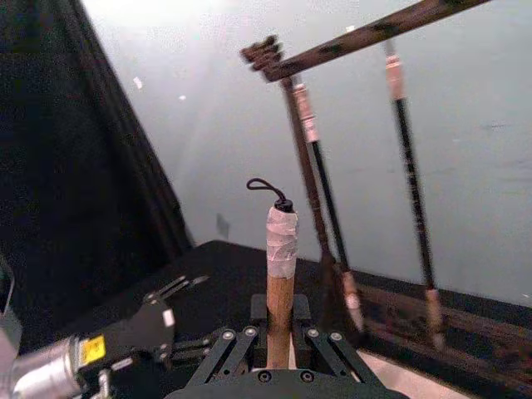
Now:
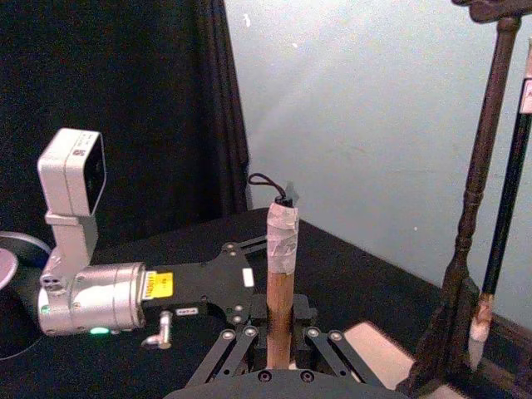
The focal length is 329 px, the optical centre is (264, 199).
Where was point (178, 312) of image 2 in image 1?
[114, 367]
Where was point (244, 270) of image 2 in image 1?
[164, 313]
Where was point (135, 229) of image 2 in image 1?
[86, 302]
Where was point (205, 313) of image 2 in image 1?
[139, 359]
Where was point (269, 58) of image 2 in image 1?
[166, 112]
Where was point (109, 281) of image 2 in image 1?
[43, 362]
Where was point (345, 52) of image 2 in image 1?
[222, 97]
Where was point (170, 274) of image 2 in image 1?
[101, 337]
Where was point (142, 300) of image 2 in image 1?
[79, 368]
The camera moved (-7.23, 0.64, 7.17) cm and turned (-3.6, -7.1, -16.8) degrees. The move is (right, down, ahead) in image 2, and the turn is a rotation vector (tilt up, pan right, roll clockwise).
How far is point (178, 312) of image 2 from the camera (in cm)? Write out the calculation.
Same point in image 1: (114, 367)
Lens distortion: small
Without the rotation = (114, 367) rotated by (3.6, 7.1, 16.8) degrees = (128, 294)
Shift in x = 128 − 178 = -50 px
Pixels from centre = 128 − 264 = -136 px
Depth = (focal length × move right − pixels from centre × move ahead) / shift = (329 × (-7.23) − (-136) × 7.17) / (-50) = (-2378.67 − (-975.12)) / (-50) = -1403.55 / (-50) = 28.1 cm
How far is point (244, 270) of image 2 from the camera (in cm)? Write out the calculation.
Same point in image 1: (164, 313)
Lens distortion: small
Without the rotation = (164, 313) rotated by (3.6, 7.1, 16.8) degrees = (184, 261)
Shift in x = 184 − 244 = -60 px
Pixels from centre = 184 − 264 = -80 px
Depth = (focal length × move right − pixels from centre × move ahead) / shift = (329 × (-7.23) − (-80) × 7.17) / (-60) = (-2378.67 − (-573.6)) / (-60) = -1805.07 / (-60) = 30.1 cm
